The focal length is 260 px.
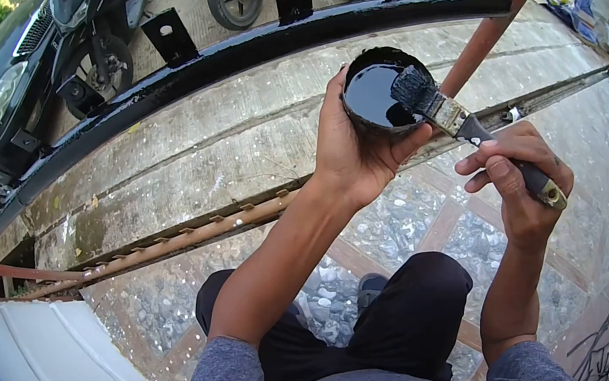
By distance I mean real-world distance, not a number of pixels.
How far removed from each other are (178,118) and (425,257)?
3.718ft

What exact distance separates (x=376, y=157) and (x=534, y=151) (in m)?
0.149

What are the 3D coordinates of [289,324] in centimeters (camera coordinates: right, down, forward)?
(-3.3, 23.8, 42.6)

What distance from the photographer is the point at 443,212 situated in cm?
77.1

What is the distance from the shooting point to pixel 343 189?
22.2 centimetres

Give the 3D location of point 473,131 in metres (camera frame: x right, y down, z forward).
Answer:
(0.125, -0.043, 0.163)

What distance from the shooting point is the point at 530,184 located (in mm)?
141

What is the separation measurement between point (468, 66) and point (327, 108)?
0.350m

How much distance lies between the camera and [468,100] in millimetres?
938

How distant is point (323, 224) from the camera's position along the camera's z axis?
23.4 centimetres

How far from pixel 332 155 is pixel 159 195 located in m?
0.974

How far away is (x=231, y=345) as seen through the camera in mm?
249

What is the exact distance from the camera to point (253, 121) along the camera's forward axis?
1.025 m

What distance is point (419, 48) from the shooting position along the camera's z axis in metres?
1.062

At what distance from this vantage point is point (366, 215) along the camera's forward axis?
0.815 metres

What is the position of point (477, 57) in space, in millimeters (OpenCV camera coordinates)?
(297, -232, 342)

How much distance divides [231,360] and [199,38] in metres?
1.548
